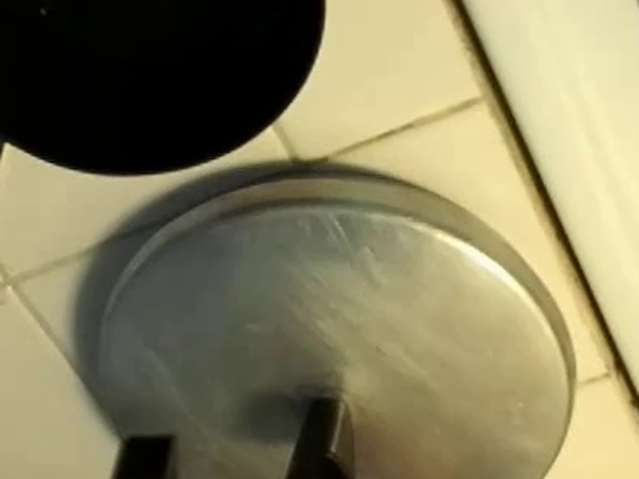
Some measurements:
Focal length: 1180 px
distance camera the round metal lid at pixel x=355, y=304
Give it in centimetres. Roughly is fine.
About 35 cm
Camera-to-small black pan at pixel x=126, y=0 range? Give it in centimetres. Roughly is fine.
About 33 cm
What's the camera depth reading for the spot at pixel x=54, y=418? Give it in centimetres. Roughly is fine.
About 44 cm
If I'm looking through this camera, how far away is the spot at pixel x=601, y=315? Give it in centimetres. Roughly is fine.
About 40 cm
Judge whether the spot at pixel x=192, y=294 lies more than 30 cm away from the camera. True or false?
True
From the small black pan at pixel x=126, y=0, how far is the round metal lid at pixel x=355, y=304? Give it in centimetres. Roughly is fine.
About 11 cm
